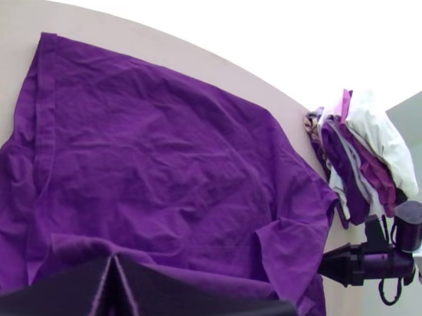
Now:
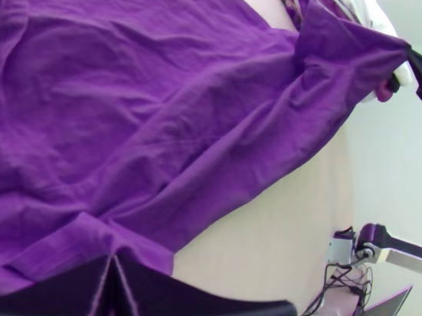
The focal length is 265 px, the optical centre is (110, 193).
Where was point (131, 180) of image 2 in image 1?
hidden
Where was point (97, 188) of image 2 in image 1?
hidden
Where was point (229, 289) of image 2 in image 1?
out of view
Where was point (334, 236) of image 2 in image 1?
out of view
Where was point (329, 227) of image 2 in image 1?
out of view
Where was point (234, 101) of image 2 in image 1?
[251, 250]
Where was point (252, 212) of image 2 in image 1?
out of view
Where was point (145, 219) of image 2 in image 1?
out of view
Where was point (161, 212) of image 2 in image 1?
out of view
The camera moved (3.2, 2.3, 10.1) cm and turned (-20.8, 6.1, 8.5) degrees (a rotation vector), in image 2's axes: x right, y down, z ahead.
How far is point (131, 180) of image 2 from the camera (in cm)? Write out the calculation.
Match in image 1: hidden, so can't triangulate
Estimated depth ≈ 18.3 cm
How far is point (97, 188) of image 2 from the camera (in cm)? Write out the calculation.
Match in image 1: hidden, so can't triangulate
Estimated depth ≈ 17.6 cm
